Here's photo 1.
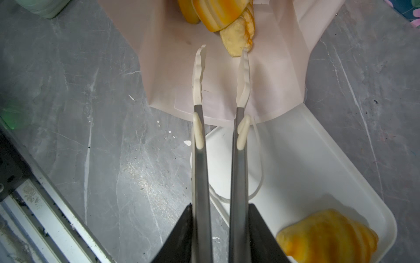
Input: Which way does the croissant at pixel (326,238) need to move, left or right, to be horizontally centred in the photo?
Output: left
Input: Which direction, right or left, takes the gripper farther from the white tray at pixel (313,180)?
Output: left
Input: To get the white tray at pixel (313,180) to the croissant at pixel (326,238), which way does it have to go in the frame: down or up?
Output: down
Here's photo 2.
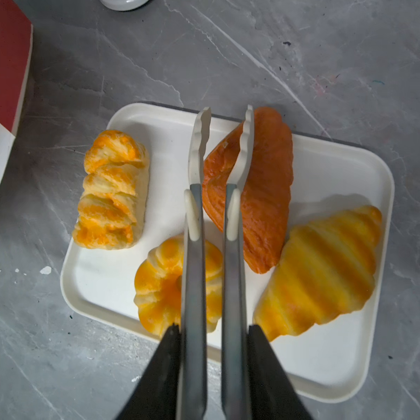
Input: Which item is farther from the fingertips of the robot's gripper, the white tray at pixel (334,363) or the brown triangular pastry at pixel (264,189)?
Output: white tray
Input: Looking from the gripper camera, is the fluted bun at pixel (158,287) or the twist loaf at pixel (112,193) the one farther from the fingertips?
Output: twist loaf
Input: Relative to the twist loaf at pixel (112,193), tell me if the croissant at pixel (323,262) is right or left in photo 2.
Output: right
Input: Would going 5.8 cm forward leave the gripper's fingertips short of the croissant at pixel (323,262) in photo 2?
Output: Yep
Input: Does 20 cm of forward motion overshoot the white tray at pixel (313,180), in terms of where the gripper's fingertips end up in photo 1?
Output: Yep
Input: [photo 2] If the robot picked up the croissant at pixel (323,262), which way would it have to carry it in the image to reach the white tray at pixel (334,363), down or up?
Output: down
